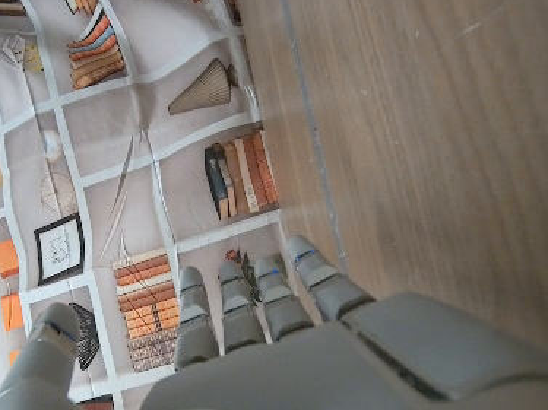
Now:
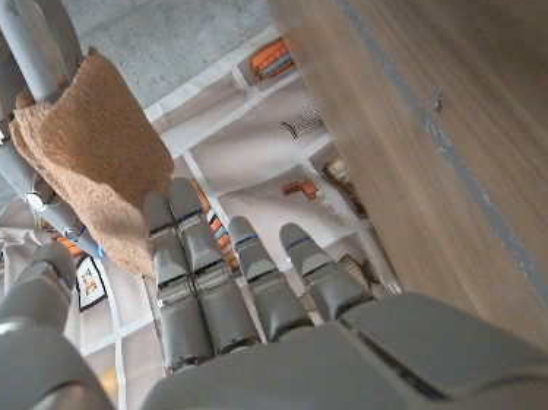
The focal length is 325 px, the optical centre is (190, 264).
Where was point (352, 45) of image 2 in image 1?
out of view
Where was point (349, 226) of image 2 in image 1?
[224, 31]
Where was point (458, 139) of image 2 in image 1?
out of view
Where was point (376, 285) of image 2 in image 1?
[235, 88]
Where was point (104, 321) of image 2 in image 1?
out of view
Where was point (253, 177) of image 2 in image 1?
out of view
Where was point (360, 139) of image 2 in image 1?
out of view
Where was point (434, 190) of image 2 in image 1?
out of view
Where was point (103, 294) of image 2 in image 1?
out of view
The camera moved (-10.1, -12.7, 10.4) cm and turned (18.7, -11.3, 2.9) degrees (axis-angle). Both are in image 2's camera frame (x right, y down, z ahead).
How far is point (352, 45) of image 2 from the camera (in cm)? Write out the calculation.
Same point in image 1: out of view, so can't triangulate
Estimated depth ≈ 40.7 cm
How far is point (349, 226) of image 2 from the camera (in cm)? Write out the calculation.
Same point in image 1: (224, 31)
Lens distortion: small, but non-square pixels can throw off triangulation
Estimated depth ≈ 55.1 cm
